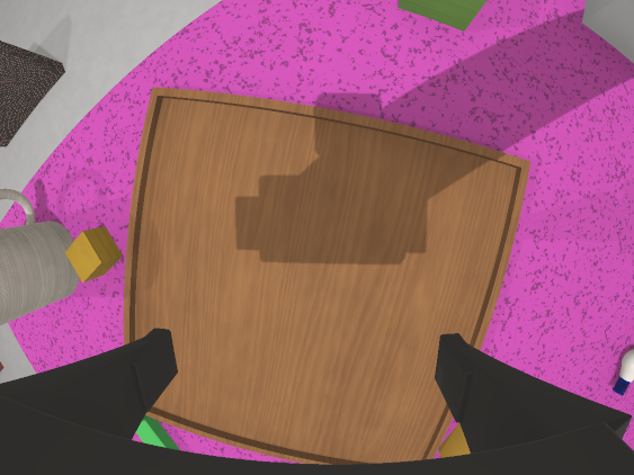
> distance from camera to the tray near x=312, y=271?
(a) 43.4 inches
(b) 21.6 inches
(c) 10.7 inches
c
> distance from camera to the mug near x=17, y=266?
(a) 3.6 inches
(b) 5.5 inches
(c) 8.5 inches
c
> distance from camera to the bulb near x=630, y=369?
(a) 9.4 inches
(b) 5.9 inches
a
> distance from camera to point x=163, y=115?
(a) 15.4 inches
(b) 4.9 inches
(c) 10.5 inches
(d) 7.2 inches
c
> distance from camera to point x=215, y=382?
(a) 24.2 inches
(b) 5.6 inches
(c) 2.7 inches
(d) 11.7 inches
d
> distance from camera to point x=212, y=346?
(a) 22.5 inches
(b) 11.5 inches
b
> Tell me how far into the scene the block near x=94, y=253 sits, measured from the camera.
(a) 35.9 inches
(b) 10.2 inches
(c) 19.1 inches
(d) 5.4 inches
b
